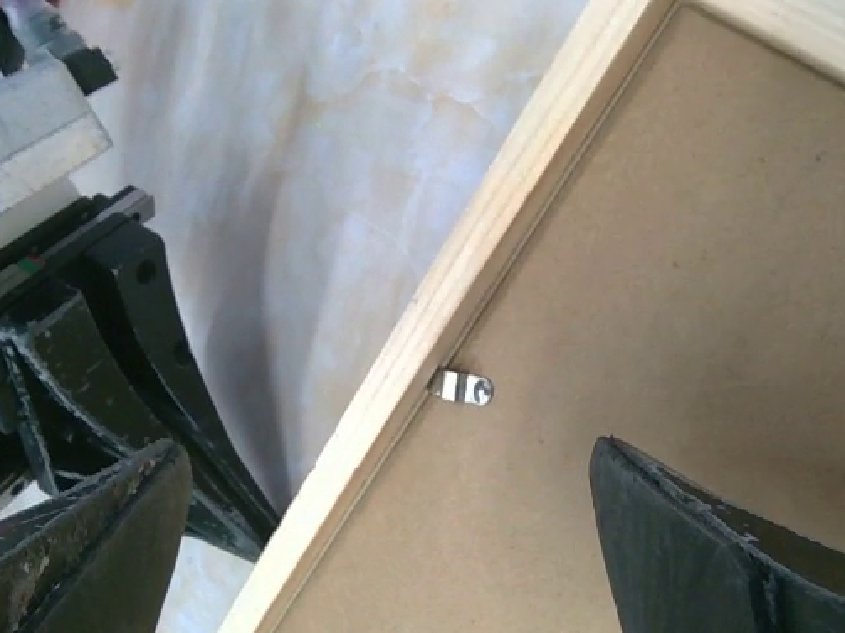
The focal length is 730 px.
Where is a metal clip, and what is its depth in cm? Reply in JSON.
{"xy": [459, 387], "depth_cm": 20.0}
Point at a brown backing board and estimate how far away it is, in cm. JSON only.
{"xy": [802, 303], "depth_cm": 14.5}
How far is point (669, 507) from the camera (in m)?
0.11
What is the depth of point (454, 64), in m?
0.21
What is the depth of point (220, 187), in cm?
29.5
